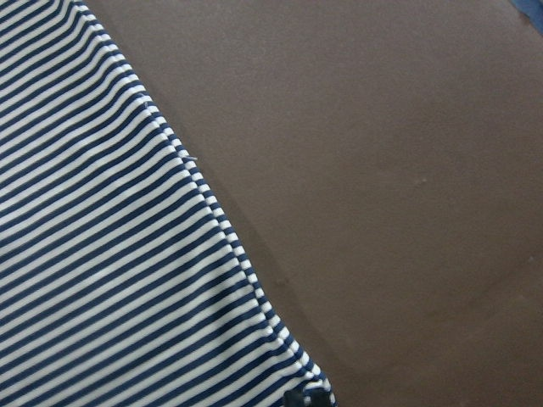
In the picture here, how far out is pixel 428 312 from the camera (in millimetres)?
162

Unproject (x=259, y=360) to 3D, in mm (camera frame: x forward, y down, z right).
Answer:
(156, 63, -5)

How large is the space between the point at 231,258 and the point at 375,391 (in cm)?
8.0

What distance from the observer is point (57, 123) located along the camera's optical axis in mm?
182

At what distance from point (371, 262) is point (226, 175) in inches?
2.91

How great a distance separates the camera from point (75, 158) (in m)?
0.177

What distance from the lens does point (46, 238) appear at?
17.3 cm

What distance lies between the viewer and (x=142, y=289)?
16.4 cm

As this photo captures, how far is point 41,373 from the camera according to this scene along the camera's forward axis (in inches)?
6.32

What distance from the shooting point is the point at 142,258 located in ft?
0.549

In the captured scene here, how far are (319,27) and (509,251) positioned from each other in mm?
129

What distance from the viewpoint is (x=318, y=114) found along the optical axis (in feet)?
0.581

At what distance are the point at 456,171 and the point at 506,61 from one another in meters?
0.056

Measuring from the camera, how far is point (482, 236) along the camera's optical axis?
165mm

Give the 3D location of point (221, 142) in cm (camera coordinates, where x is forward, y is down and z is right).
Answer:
(17.9, -2.7, -2.3)

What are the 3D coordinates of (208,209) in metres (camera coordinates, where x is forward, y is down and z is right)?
(0.166, 0.003, -0.027)

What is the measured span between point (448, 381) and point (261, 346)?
3.03 inches

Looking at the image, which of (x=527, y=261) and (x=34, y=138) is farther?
(x=34, y=138)

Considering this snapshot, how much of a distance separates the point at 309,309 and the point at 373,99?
97 millimetres

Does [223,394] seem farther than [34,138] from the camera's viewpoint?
No
